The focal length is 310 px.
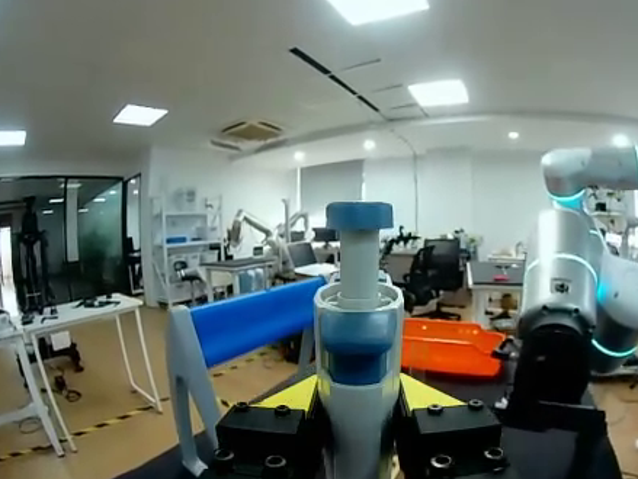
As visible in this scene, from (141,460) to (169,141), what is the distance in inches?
173.13

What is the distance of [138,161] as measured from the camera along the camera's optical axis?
456.3cm

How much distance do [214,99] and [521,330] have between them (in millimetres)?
3612

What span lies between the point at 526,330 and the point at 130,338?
371.8cm

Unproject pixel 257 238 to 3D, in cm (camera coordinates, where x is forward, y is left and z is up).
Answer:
(547.0, 109.5, 2.0)

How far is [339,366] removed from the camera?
8.6 cm

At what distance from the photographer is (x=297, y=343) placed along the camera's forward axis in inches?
103.55

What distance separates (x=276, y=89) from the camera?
3.02 m

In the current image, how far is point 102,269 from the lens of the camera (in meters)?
4.63

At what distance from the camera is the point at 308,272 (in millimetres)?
2466

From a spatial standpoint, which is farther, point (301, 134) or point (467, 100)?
point (301, 134)

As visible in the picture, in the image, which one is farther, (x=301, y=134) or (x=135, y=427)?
(x=301, y=134)

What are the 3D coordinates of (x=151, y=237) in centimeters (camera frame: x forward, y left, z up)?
(430.7, 261.0, 7.8)

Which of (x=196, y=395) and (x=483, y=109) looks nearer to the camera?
(x=196, y=395)

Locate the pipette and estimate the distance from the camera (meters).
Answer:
(359, 395), 0.085 meters

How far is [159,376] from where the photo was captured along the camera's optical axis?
2.11 metres

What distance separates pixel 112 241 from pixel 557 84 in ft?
22.97

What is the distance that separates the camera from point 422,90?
2875mm
